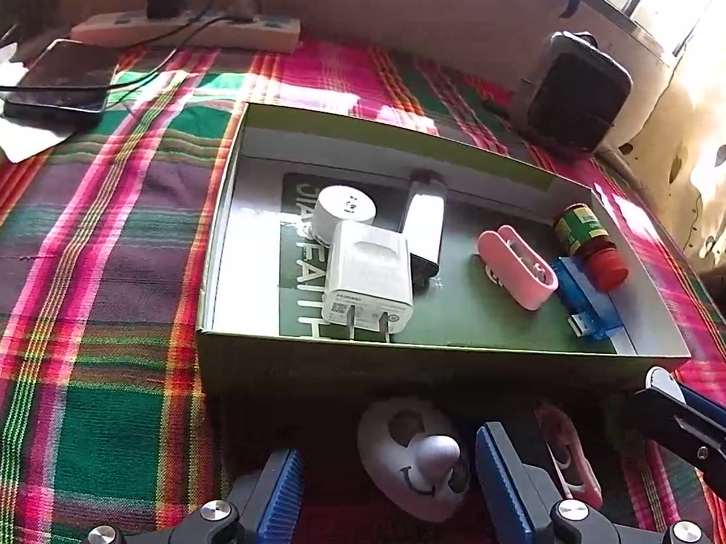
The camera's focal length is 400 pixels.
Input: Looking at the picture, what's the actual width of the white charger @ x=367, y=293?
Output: Just about 3.3 centimetres.
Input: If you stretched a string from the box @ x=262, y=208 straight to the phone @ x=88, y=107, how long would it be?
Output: They're about 15.4 centimetres apart.
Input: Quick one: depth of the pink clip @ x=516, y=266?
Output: It's about 20.0 centimetres away.
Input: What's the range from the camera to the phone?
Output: Looks like 17.2 centimetres.
